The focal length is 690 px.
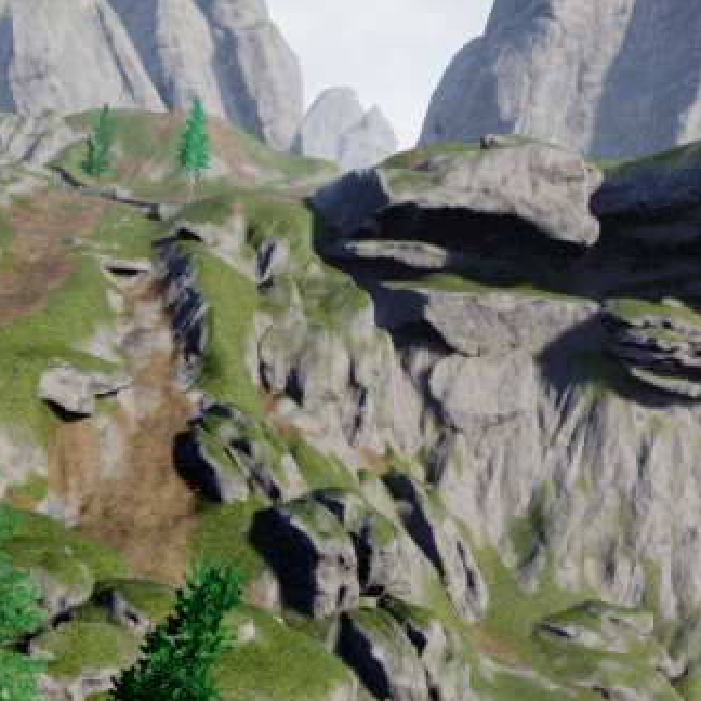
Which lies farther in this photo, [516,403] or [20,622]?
[516,403]

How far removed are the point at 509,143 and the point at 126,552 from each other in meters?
57.3

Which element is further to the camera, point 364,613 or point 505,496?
point 505,496

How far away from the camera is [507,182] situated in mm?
70847

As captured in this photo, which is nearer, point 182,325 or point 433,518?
point 182,325

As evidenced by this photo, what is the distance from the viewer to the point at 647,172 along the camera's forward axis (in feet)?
242

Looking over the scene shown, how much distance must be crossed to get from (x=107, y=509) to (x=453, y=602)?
31811 mm

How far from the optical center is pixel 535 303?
2757 inches

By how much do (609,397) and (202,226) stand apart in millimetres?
41093

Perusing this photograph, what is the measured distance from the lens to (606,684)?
54.4 metres

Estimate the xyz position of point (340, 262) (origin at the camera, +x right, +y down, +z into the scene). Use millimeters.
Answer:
(-1516, -8385, 73946)

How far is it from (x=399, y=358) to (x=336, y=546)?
122 ft

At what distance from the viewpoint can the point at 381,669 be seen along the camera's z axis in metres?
32.4

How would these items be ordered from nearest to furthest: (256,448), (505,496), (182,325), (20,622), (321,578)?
(20,622)
(321,578)
(256,448)
(182,325)
(505,496)

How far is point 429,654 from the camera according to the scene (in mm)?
33702

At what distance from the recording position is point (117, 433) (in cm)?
4062

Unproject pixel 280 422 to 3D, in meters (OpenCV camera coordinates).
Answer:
(-5.90, 6.04, 56.78)

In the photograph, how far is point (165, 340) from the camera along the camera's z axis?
5202cm

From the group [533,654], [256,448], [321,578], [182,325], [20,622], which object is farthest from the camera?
[533,654]

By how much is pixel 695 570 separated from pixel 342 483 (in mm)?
34830

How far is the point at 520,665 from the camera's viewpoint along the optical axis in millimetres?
54768

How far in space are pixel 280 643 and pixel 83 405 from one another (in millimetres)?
20320

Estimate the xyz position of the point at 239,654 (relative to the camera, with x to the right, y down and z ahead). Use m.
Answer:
(-3.81, 10.58, 22.53)
